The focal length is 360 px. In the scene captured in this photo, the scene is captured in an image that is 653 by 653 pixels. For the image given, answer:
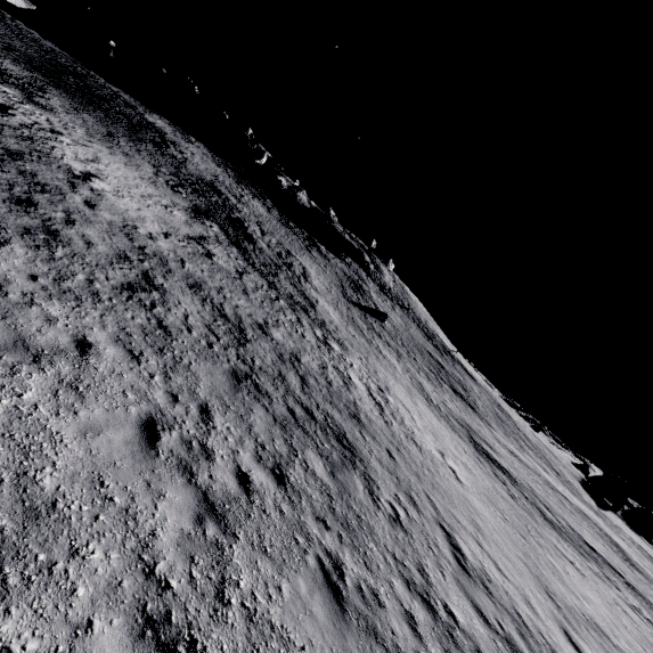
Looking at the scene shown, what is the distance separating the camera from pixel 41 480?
4309 millimetres

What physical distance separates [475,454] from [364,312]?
1929 centimetres

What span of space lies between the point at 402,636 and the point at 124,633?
4870mm

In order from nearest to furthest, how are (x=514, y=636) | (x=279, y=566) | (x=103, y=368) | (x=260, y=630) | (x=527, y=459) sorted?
(x=260, y=630), (x=279, y=566), (x=103, y=368), (x=514, y=636), (x=527, y=459)

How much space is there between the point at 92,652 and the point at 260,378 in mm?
8268

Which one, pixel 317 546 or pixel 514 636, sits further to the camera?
pixel 514 636

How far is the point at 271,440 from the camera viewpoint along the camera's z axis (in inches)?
347

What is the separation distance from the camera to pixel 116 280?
10.4 m

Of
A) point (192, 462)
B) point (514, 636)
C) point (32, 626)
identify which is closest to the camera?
point (32, 626)

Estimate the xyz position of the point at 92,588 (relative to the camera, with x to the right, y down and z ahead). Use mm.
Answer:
(-2487, 2789, 3729)

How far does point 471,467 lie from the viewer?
69.7 ft

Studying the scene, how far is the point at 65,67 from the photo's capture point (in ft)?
115

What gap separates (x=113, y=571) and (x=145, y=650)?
34.5 inches

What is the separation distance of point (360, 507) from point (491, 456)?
2396cm

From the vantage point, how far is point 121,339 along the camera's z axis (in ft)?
26.7

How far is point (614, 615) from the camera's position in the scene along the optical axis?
1616 cm

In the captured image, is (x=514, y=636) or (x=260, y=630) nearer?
(x=260, y=630)

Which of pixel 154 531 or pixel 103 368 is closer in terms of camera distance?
pixel 154 531

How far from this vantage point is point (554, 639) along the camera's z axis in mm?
10144

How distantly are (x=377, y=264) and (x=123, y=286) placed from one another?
6373cm

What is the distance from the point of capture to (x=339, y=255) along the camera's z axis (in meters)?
57.8

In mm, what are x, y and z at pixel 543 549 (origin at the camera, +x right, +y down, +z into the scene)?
(10212, 10572, 17274)

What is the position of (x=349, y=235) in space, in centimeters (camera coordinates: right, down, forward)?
(443, -1804, 7313)
